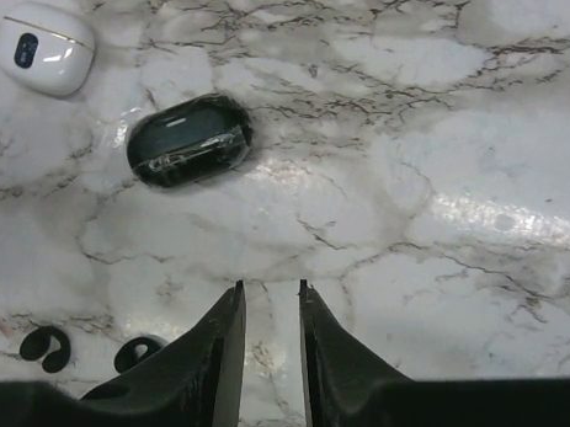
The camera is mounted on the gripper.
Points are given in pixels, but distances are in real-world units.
Question: Point (404, 182) to point (512, 300), how far?
Answer: about 0.078 meters

Question: Give me the depth of point (512, 300).
Answer: about 0.230 meters

Question: What distance separates point (415, 97) from the camera?
Answer: about 0.245 meters

Question: Distance of point (30, 44) from the lens?
Answer: about 0.261 meters

Question: Find the depth of point (15, 342).
Answer: about 0.280 meters

Question: If I'm looking through this camera, how far away is point (217, 139)?
Answer: about 0.238 meters

Question: what is distance of point (404, 182) to the camera
Answer: about 0.244 meters

Question: what depth is point (480, 155) at
Answer: about 0.238 meters

